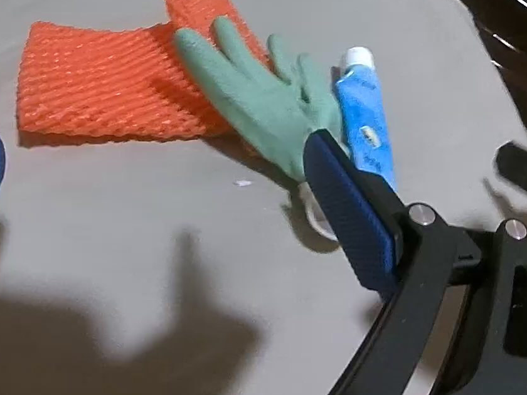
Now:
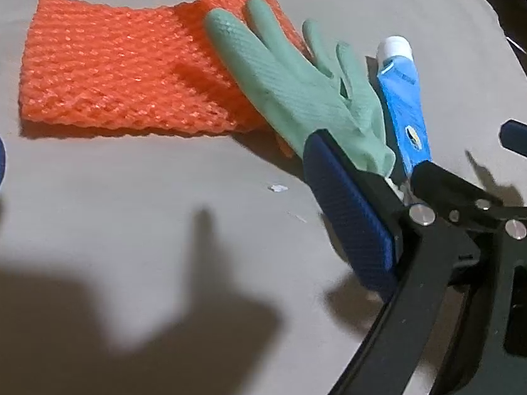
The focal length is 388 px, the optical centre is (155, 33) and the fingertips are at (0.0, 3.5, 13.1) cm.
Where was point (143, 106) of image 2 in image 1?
[122, 116]
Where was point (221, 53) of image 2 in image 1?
[188, 67]
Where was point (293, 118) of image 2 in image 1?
[254, 122]
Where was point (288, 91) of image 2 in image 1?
[248, 98]
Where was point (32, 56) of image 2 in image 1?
[27, 76]
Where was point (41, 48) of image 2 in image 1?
[34, 69]
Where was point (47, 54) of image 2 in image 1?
[39, 74]
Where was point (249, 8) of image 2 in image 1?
[215, 27]
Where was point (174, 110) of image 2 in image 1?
[150, 118]
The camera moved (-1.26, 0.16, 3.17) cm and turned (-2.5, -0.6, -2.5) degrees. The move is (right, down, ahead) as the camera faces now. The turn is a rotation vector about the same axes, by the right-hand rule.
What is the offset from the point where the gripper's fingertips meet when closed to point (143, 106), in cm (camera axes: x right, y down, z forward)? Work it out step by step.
Match in image 1: (122, 116)
Lens distortion: small
With the camera's turn undone = (122, 116) rotated by (2.5, 0.6, 2.5) degrees = (123, 97)
Parallax in x = 123 − 143 = -20 px
Pixels from centre = 123 − 155 = -32 px
Depth = (focal length × move right − pixels from centre × move ahead) / parallax = (388 × (-1.26) − (-32) × 3.17) / (-20) = (-488.88 − (-101.44)) / (-20) = -387.44 / (-20) = 19.4 cm
Right of the camera = (x − centre x) × depth / focal length = (143 − 155) × 19.4 / 388 = -0.6 cm
Down from the camera = (y − centre y) × depth / focal length = (106 − 33) × 19.4 / 388 = 3.6 cm
From the fingertips = (right, down, depth) − fingertips = (-0.6, 3.6, 19.4) − (0.0, 3.5, 13.1) = (-0.6, 0.1, 6.3) cm
Is that point where the fingertips would close? no
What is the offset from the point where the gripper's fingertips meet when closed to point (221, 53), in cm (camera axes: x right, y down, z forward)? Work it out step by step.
Match in image 1: (188, 67)
Lens distortion: small
With the camera's turn undone = (188, 67) rotated by (2.5, 0.6, 2.5) degrees = (191, 52)
Parallax in x = 191 − 221 = -30 px
Pixels from centre = 191 − 155 = 36 px
Depth = (focal length × move right − pixels from centre × move ahead) / parallax = (388 × (-1.26) − 36 × 3.17) / (-30) = (-488.88 − 114.12) / (-30) = -603 / (-30) = 20.1 cm
Right of the camera = (x − centre x) × depth / focal length = (221 − 155) × 20.1 / 388 = 3.4 cm
Down from the camera = (y − centre y) × depth / focal length = (53 − 33) × 20.1 / 388 = 1.0 cm
From the fingertips = (right, down, depth) − fingertips = (3.4, 1.0, 20.1) − (0.0, 3.5, 13.1) = (3.4, -2.5, 7.0) cm
Is that point where the fingertips would close? no
